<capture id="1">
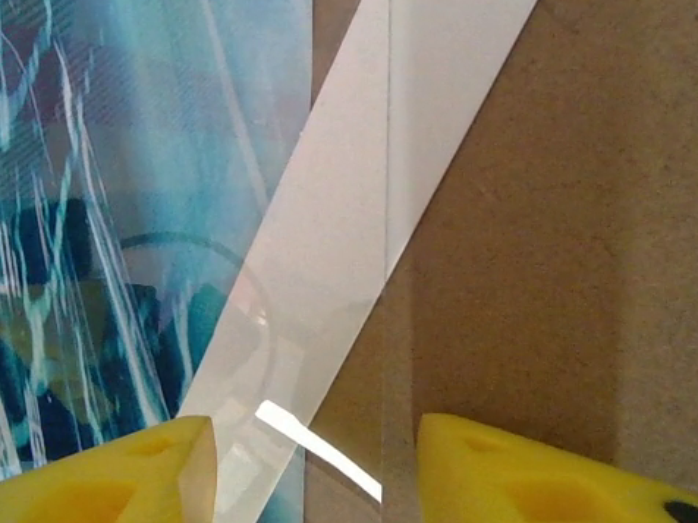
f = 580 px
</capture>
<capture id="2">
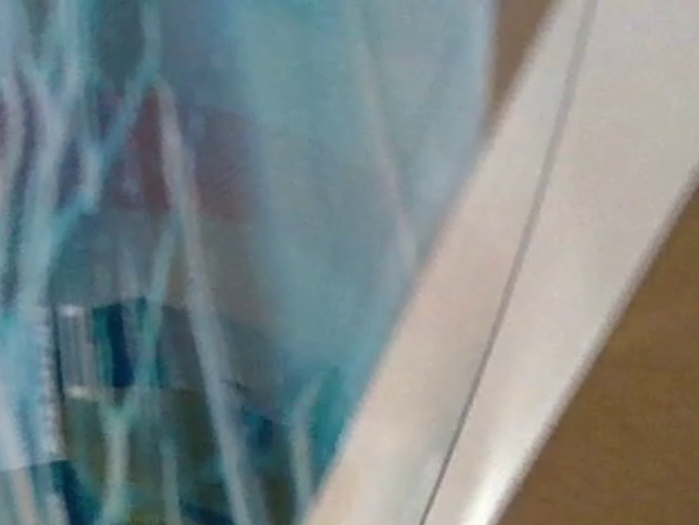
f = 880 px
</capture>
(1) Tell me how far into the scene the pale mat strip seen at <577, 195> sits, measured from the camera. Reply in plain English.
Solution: From where the picture was taken, the pale mat strip seen at <577, 195> is about 10.6 cm away.
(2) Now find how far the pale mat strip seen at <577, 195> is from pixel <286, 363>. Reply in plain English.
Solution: A string stretched from pixel <286, 363> to the pale mat strip seen at <577, 195> would measure 5.0 cm.
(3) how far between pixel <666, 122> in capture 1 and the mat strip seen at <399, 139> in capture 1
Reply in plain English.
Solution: Measured in 3D, the distance from pixel <666, 122> in capture 1 to the mat strip seen at <399, 139> in capture 1 is 3.6 cm.
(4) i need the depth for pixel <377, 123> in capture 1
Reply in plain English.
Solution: From where the picture was taken, pixel <377, 123> in capture 1 is about 9.2 cm away.
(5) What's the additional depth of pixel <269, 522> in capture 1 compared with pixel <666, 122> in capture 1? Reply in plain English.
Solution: The additional distance from the camera to pixel <269, 522> in capture 1, beyond pixel <666, 122> in capture 1, is 3.5 cm.
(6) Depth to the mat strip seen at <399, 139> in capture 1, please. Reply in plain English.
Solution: The distance between the camera and the mat strip seen at <399, 139> in capture 1 comes out to 9.1 cm.
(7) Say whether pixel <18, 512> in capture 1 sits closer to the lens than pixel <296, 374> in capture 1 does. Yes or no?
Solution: yes
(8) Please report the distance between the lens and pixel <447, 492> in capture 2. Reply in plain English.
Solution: The depth of pixel <447, 492> in capture 2 is 11.4 cm.
